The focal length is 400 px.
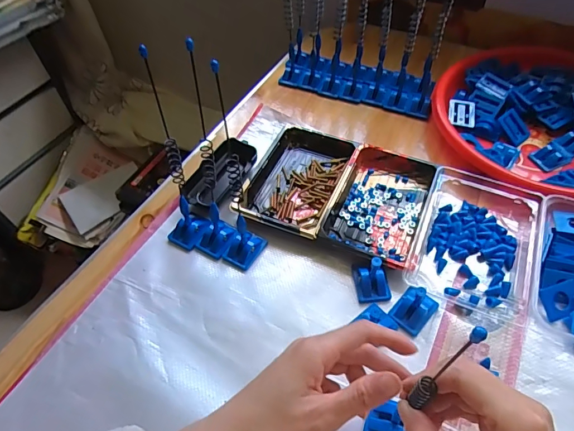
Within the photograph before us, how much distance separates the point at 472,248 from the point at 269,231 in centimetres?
22.6

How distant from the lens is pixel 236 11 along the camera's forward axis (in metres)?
1.470

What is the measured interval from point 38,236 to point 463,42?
1.143 m

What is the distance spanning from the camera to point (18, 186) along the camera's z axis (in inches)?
43.43

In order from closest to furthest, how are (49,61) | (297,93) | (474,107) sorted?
(474,107)
(297,93)
(49,61)

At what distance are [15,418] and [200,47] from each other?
138.2 cm

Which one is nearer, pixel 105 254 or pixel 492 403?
pixel 492 403

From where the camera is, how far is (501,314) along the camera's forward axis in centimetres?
39.4

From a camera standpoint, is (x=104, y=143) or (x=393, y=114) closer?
(x=393, y=114)

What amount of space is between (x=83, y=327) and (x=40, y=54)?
92.3cm

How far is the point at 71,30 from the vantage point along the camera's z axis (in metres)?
1.047

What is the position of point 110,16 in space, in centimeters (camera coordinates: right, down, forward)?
(-54.3, -61.5, 126.6)

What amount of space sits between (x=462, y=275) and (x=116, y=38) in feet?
4.238

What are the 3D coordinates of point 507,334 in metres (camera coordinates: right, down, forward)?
(0.212, 0.114, 0.380)

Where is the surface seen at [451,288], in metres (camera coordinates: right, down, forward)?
(0.169, 0.075, 0.410)

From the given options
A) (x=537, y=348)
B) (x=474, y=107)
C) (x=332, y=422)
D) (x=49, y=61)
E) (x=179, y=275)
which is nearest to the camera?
(x=332, y=422)

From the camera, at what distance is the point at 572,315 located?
15.15 inches

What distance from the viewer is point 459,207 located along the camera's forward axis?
0.481m

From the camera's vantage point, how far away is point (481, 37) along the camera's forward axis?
2.294 feet

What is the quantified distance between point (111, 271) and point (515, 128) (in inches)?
21.37

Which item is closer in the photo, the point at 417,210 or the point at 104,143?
the point at 417,210

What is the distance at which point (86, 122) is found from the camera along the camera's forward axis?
114.1 cm

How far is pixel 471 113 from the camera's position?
560 millimetres
